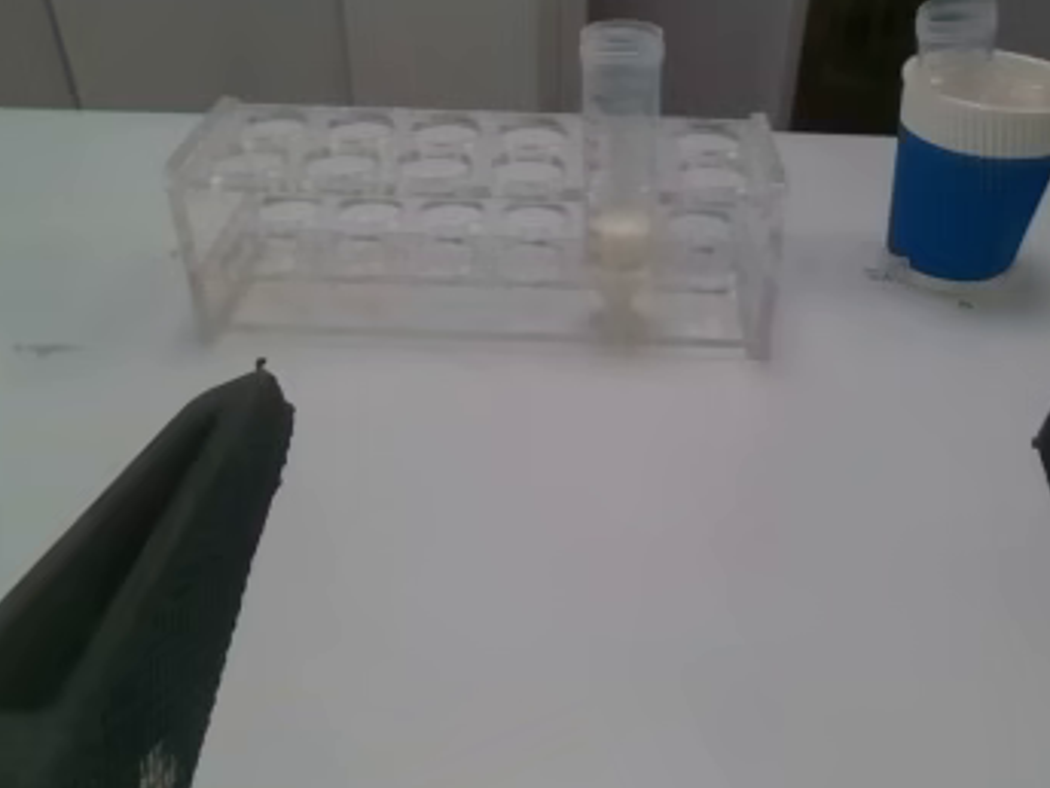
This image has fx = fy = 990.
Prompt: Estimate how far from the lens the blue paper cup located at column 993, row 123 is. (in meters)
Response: 0.40m

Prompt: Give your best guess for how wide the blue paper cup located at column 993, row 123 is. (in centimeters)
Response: 6cm

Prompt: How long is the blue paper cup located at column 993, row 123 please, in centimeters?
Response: 10cm

